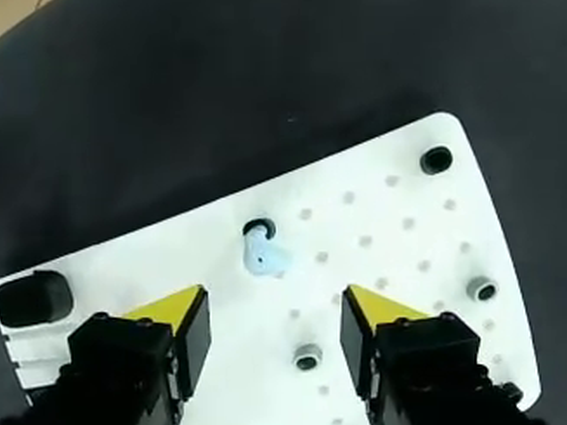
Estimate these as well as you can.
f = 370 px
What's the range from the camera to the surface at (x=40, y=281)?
5.8 inches.
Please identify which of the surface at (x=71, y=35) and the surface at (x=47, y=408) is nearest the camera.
The surface at (x=47, y=408).
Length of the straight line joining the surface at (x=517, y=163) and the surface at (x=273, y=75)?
5.0 inches.
